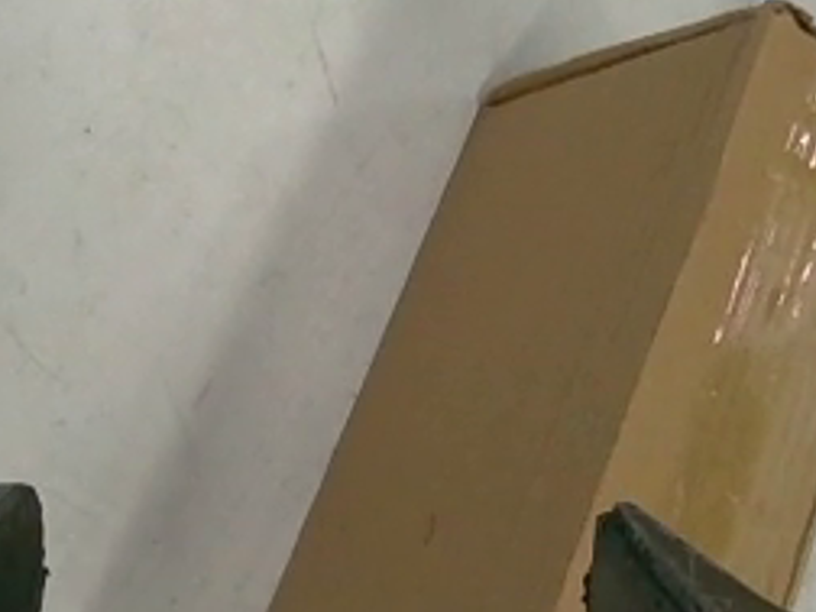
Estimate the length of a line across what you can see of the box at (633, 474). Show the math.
Physical size ≈ 10.3 cm
Edges: (374, 365), (807, 548)
Size in the image = √((807 - 374)² + (548 - 365)²) = 470 px
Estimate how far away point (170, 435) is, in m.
0.270
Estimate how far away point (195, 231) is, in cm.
27.4
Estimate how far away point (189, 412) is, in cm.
27.2
